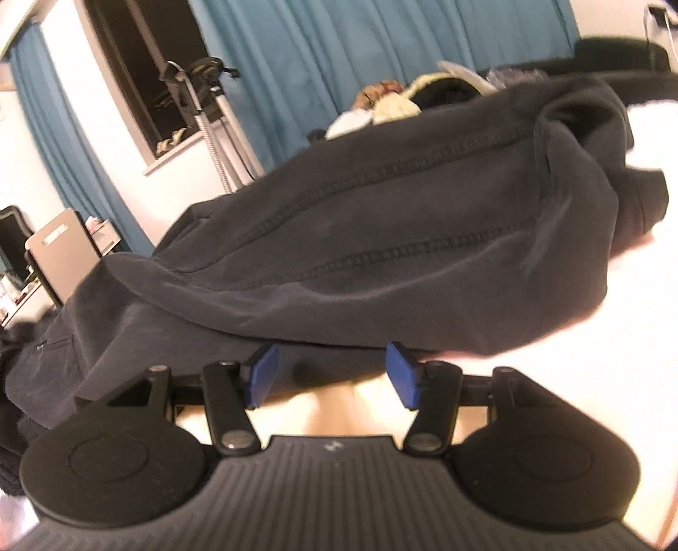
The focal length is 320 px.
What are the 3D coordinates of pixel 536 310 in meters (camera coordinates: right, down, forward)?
(0.121, 0.021, 0.160)

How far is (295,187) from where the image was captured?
23.9 centimetres

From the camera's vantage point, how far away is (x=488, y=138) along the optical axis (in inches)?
8.23

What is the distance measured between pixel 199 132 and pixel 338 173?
144.3 centimetres

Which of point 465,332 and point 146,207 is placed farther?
point 146,207

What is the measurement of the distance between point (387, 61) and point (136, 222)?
1.64m

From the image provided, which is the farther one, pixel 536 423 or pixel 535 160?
pixel 535 160

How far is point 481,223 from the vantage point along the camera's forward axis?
21.2cm

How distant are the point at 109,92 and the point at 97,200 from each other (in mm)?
642

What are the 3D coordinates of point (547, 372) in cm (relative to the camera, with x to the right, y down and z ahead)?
(11.5, 5.2, 13.6)

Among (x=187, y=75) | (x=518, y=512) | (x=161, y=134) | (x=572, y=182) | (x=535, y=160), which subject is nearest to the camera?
(x=518, y=512)

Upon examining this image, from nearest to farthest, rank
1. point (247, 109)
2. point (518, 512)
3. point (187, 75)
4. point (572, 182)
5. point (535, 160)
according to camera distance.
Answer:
point (518, 512)
point (572, 182)
point (535, 160)
point (187, 75)
point (247, 109)

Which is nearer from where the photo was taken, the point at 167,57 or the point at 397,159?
the point at 397,159

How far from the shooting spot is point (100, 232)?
1418 millimetres

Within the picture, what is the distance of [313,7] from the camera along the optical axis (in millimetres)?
952

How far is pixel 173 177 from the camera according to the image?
59.13 inches

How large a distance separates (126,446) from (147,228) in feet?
6.55

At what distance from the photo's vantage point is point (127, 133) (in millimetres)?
1347

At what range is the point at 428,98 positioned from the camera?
33.04 inches

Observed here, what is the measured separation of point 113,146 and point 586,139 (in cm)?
199.9

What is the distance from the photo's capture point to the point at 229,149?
116.3 centimetres

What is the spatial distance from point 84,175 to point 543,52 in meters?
2.52

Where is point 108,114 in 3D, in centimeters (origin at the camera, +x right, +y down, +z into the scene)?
(-126.8, -90.3, 126.7)
